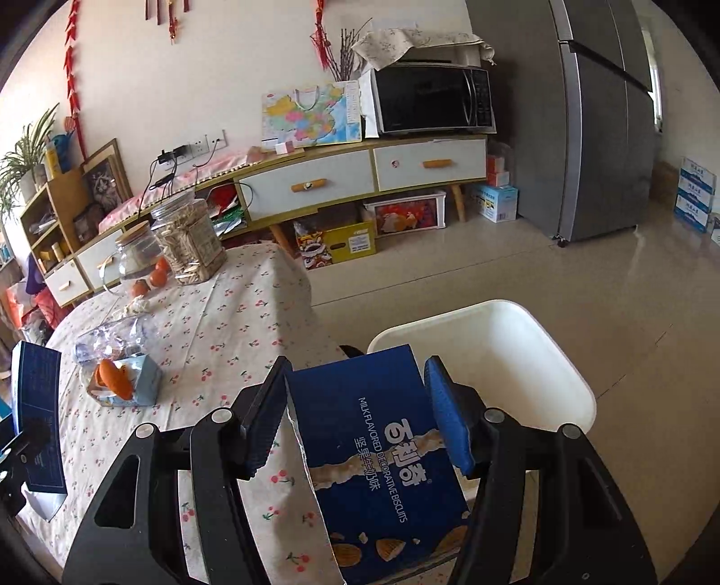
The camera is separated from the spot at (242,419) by 74 mm.
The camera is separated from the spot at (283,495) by 156 mm.
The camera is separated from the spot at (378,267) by 959 mm.
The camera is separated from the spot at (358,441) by 91 mm.
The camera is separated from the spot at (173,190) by 828 mm.
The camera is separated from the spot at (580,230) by 813 mm.
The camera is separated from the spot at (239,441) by 66 mm.
